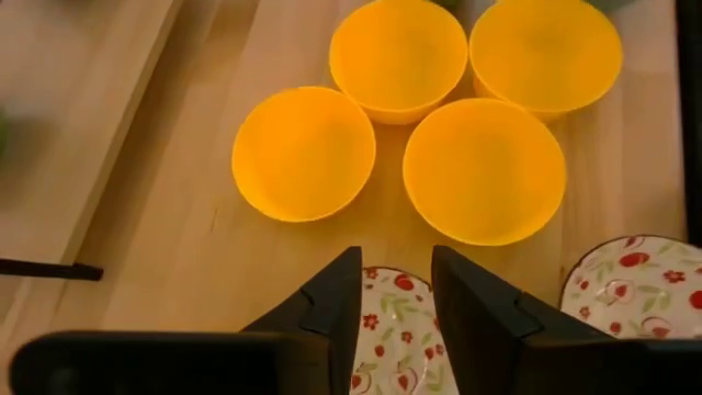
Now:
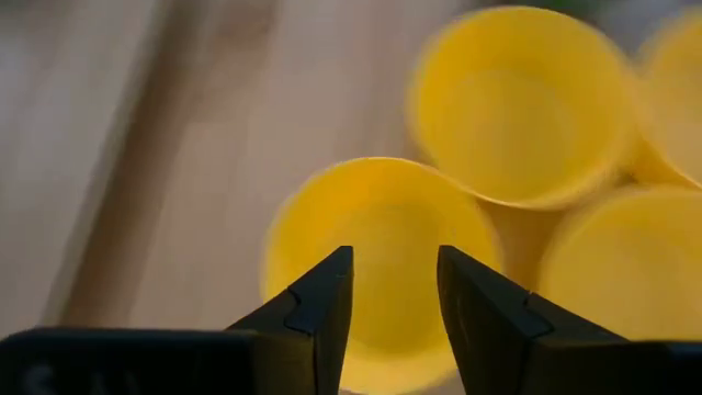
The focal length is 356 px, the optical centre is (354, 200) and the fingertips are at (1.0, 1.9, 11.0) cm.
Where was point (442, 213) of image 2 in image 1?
[346, 125]
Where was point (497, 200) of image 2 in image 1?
[379, 108]
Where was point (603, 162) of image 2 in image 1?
[450, 85]
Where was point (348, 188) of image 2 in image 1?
[288, 112]
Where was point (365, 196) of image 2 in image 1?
[300, 119]
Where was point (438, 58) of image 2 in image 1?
[345, 28]
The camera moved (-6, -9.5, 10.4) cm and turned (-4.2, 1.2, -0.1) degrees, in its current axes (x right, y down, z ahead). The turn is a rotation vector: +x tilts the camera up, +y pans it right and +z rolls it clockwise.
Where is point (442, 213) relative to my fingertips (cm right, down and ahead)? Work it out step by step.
Match in image 1: (346, 125)
Lens distortion: small
Without the rotation = (346, 125) rotated by (4.2, -1.2, 0.1) degrees = (338, 97)
Shift in y = 97 - 213 = -116 px
Pixels from centre = 97 - 200 = -103 px
Depth = (focal length * move down - pixels from centre * move ahead) / shift = (356 * (-9.5) - (-103) * 10.4) / (-116) = (-3382 - (-1071.2)) / (-116) = -2310.8 / (-116) = 19.9 cm
Right of the camera = (x - centre x) * depth / focal length = (442 - 354) * 19.9 / 356 = 4.9 cm
Down from the camera = (y - centre y) * depth / focal length = (213 - 200) * 19.9 / 356 = 0.7 cm
Offset = (right, down, depth) - fingertips = (4.9, 0.7, 19.9) - (1.0, 1.9, 11.0) = (3.9, -1.2, 8.9) cm
Between the fingers? no
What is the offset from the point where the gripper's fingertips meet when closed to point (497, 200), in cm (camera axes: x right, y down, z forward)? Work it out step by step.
Match in image 1: (379, 108)
Lens distortion: small
Without the rotation = (379, 108) rotated by (4.2, -1.2, 0.1) degrees = (372, 80)
Shift in x = 372 - 497 = -125 px
Pixels from centre = 372 - 354 = 18 px
Depth = (focal length * move right - pixels from centre * move ahead) / shift = (356 * (-6) - 18 * 10.4) / (-125) = (-2136 - 187.2) / (-125) = -2323.2 / (-125) = 18.6 cm
Right of the camera = (x - centre x) * depth / focal length = (497 - 354) * 18.6 / 356 = 7.5 cm
Down from the camera = (y - centre y) * depth / focal length = (200 - 200) * 18.6 / 356 = 0.0 cm
Offset = (right, down, depth) - fingertips = (7.5, 0.0, 18.6) - (1.0, 1.9, 11.0) = (6.5, -1.9, 7.6) cm
Between the fingers? no
